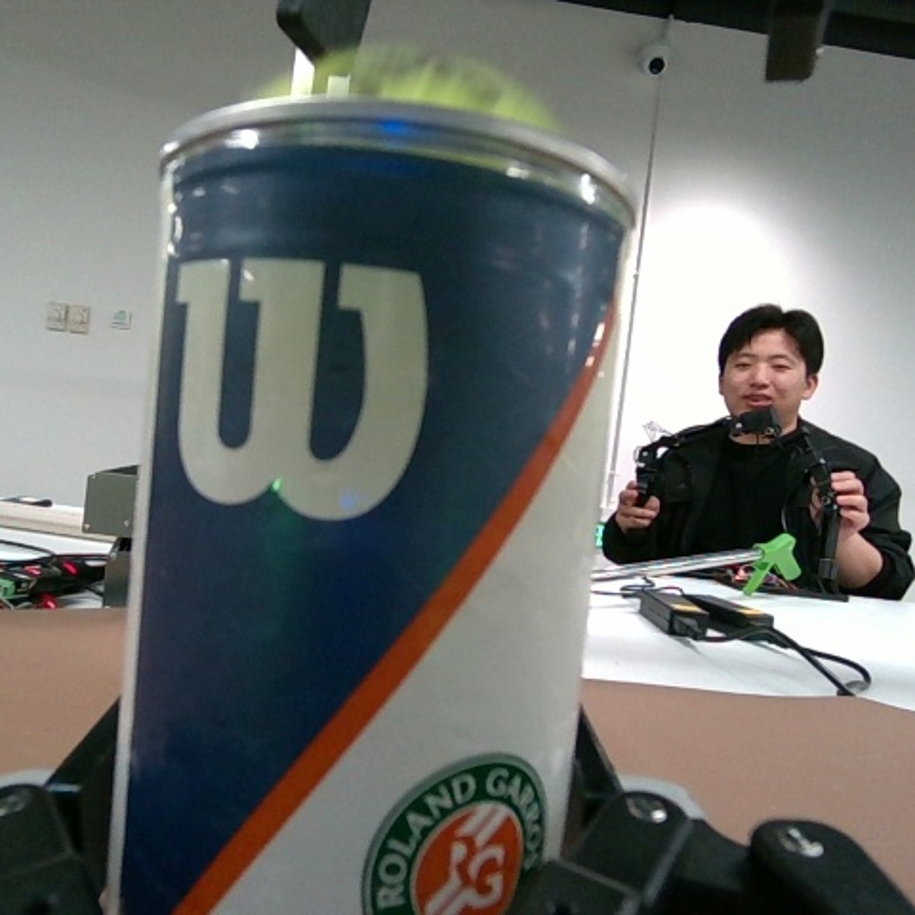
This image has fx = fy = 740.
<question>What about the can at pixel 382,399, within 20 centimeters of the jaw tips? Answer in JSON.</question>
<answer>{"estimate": true}</answer>
